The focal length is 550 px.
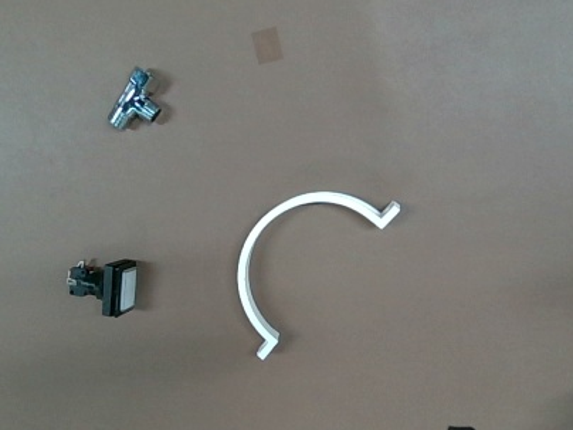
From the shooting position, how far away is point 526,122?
1.657 ft

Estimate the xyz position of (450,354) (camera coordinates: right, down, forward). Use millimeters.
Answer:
(165, 140, 537)

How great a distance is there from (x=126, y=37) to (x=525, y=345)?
486 millimetres

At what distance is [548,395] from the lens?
535 millimetres

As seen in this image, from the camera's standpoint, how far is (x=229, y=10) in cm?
51.4

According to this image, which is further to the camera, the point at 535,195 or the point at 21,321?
the point at 21,321

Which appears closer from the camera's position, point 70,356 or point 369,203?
point 369,203

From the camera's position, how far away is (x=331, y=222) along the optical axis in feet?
1.739

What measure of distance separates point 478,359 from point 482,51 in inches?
11.76

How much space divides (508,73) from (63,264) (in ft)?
1.530

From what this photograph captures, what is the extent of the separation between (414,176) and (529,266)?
14.4cm

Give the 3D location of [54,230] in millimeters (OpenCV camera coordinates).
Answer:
(-226, 16, 551)

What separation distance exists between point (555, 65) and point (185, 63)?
34.4cm

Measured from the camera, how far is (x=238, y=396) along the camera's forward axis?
55.9 cm

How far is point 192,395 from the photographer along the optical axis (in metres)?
0.562

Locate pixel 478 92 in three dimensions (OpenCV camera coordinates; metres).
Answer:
(0.180, -0.114, 0.505)

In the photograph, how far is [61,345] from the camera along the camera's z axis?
565 millimetres

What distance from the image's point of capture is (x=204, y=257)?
543 millimetres

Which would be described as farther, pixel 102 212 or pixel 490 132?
pixel 102 212

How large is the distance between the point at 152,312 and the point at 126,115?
7.59 inches

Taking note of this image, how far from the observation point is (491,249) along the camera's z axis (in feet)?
1.712
